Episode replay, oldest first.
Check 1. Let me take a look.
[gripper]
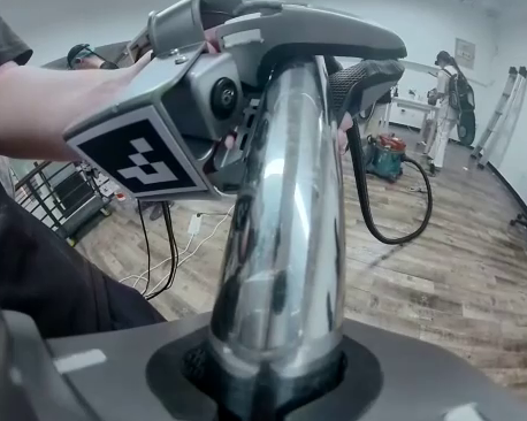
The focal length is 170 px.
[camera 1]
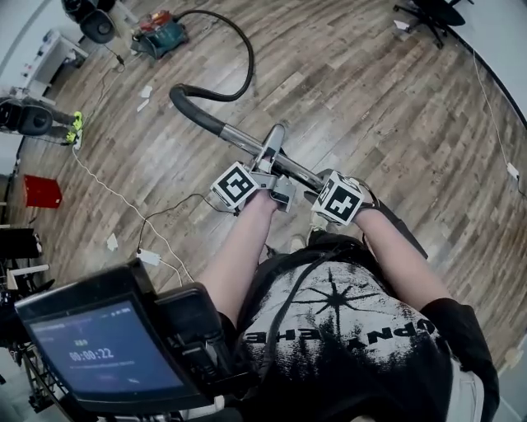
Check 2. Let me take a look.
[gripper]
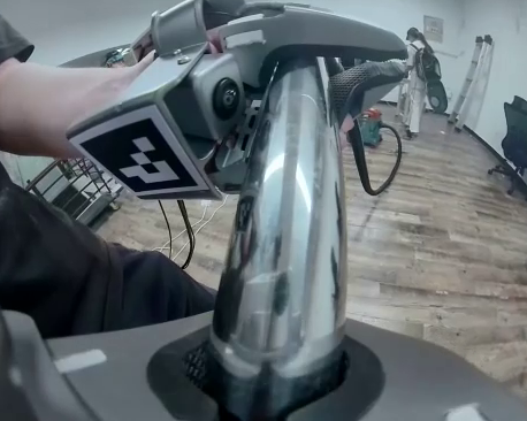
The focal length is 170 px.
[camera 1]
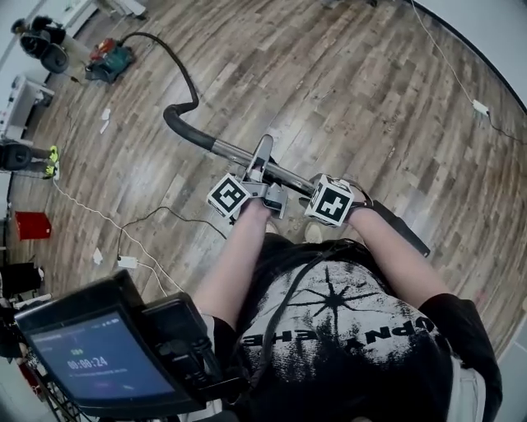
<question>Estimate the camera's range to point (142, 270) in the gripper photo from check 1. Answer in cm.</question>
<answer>118.2 cm</answer>
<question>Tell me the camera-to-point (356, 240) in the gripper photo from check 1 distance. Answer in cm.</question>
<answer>114.8 cm</answer>
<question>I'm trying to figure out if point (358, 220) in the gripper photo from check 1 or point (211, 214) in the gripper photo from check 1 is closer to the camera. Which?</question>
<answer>point (358, 220) in the gripper photo from check 1</answer>
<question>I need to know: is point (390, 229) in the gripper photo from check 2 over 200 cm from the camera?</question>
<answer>no</answer>
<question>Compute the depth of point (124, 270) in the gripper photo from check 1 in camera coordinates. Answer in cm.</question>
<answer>119.3 cm</answer>
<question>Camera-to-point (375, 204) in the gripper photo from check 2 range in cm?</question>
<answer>123.8 cm</answer>
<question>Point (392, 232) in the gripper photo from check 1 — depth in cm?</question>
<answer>115.5 cm</answer>
